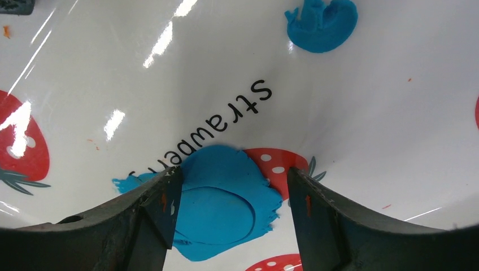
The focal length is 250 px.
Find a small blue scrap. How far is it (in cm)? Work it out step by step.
Location: (322, 22)
Opposite edges: (287, 26), (355, 26)
Size in pixels = 355 - 287 = 68 px
Actual size ≈ 2.9 cm
Distance from the camera = focal length * actual size / size in pixels = 250 * 2.9 / 68 = 10.7 cm
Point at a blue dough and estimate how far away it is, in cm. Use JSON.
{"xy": [226, 200], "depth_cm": 16.0}
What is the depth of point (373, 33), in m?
0.103
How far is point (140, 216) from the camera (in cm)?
8.8
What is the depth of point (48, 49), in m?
0.112
